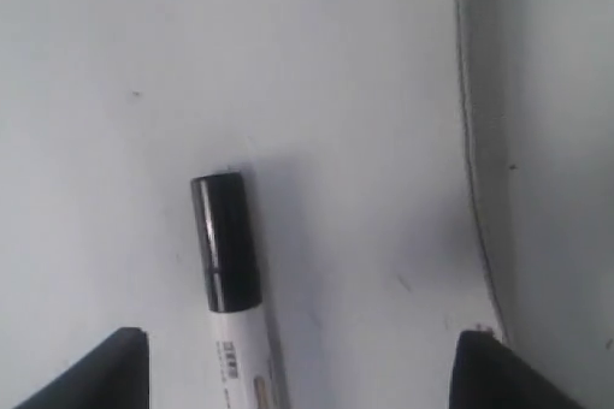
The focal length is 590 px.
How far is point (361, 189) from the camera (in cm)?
16.3
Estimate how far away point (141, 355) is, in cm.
11.0
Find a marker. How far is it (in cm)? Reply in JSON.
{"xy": [241, 343], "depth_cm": 15.6}
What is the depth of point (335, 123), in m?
0.160
